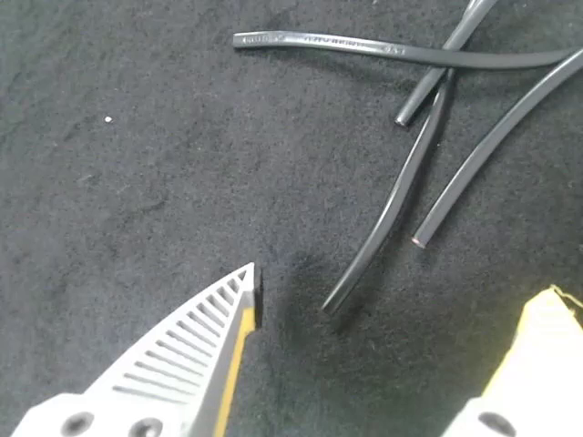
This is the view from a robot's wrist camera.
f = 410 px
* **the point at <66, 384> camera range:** 157 mm
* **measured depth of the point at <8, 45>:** 185 mm
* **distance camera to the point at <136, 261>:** 160 mm
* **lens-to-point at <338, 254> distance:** 146 mm
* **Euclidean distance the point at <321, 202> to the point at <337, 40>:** 61 mm
